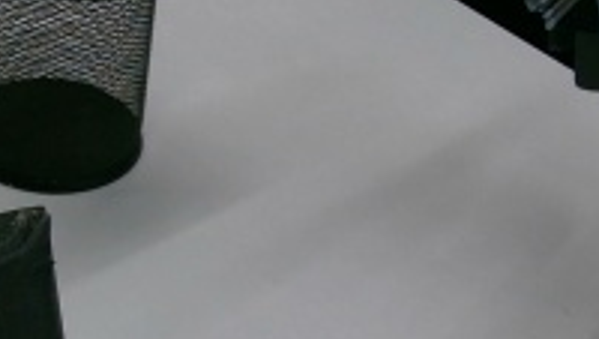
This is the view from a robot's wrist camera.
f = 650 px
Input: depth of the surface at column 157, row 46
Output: 41.2 cm
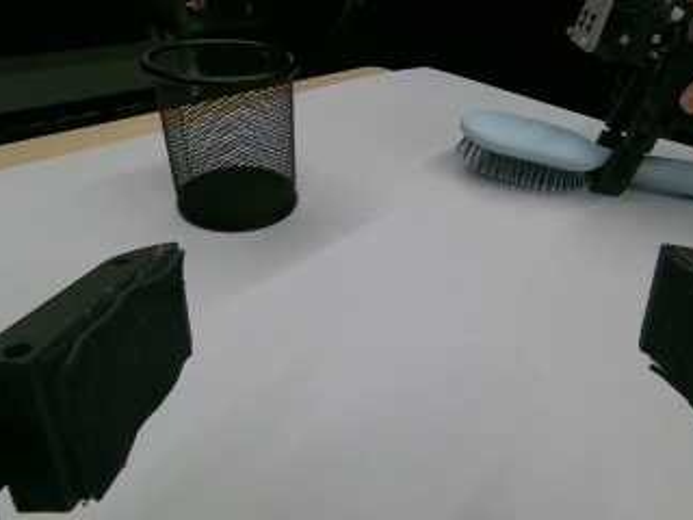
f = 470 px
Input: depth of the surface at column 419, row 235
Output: 32.0 cm
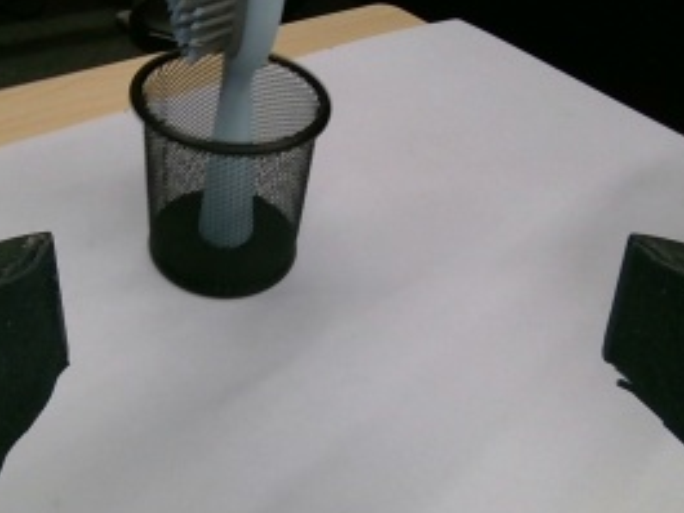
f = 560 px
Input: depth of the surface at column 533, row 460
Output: 26.1 cm
